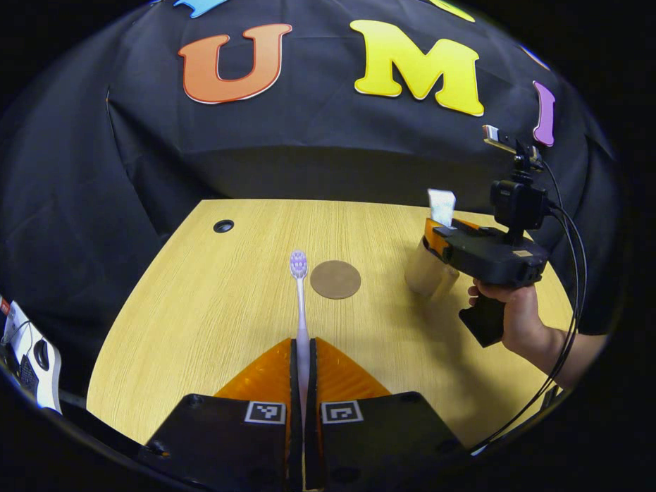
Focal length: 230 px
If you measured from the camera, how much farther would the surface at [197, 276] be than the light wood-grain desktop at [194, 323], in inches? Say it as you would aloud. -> Three inches
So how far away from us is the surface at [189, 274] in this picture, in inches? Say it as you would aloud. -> Fifteen inches
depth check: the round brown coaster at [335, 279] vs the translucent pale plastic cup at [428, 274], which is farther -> The round brown coaster
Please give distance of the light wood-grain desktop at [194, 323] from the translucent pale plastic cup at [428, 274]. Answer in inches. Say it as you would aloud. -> Sixteen inches
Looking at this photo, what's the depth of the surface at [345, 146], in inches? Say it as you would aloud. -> Twenty-one inches
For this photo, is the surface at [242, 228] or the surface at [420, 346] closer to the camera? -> The surface at [420, 346]
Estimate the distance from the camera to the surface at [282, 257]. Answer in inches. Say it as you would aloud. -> Seventeen inches
